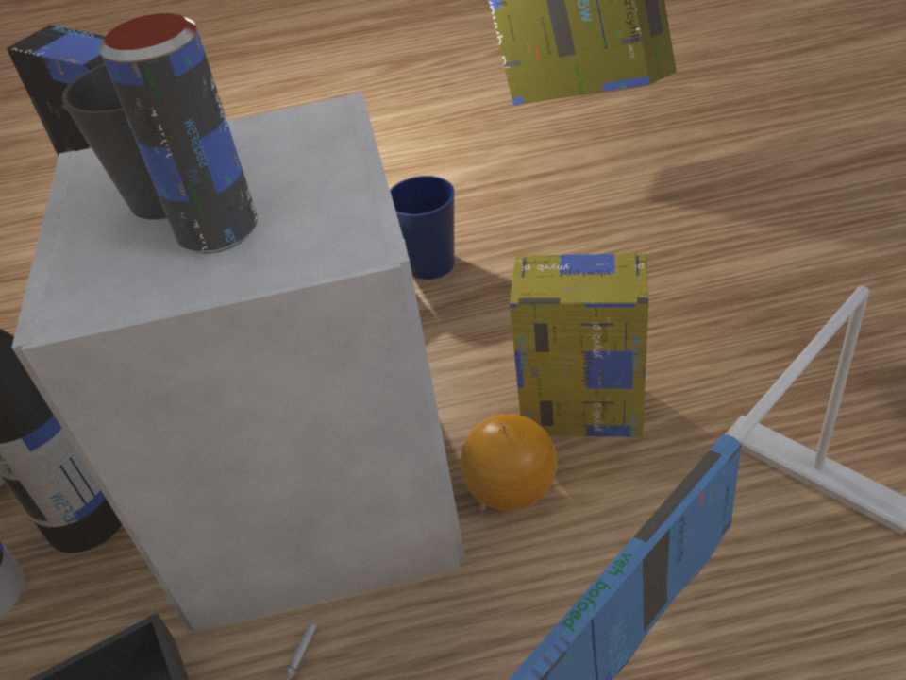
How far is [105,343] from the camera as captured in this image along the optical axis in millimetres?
518

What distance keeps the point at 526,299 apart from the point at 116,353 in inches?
12.98

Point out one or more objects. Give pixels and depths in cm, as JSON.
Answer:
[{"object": "can", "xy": [181, 129], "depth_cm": 49.5}]

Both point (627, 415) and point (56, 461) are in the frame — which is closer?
point (56, 461)

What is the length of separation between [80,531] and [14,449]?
0.115 meters

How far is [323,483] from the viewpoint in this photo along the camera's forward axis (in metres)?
0.637

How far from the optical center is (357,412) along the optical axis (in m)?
0.597

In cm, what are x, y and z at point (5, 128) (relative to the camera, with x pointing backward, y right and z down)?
(-142.5, -71.4, -33.6)

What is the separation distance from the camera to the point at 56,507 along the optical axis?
29.73 inches

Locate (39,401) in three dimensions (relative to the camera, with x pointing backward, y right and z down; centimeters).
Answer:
(-69.8, -32.3, 4.8)

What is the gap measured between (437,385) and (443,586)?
0.748 ft

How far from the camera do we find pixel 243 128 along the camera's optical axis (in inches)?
26.33

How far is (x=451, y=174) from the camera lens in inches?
46.39

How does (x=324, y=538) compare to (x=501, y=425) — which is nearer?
(x=324, y=538)

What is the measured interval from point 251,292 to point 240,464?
14.2 centimetres

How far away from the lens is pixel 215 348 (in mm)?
537

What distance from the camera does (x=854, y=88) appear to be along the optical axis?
121.8 centimetres

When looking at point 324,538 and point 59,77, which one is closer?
point 324,538
